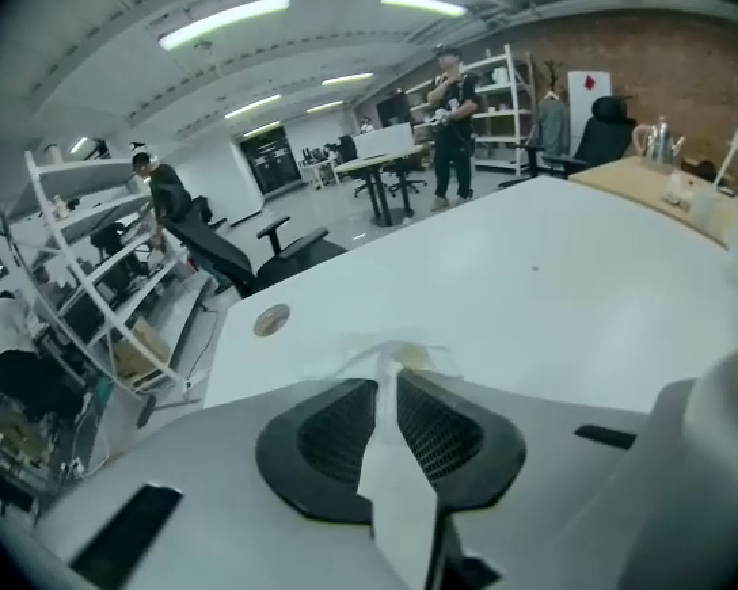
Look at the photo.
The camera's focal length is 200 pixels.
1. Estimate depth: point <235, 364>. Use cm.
Approximately 22.4 centimetres
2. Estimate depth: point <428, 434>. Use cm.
Approximately 8.1 centimetres
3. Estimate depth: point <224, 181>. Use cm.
Approximately 410.6 centimetres
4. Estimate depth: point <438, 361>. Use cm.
Approximately 16.3 centimetres
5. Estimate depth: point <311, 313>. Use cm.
Approximately 25.3 centimetres
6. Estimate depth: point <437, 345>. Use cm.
Approximately 17.5 centimetres
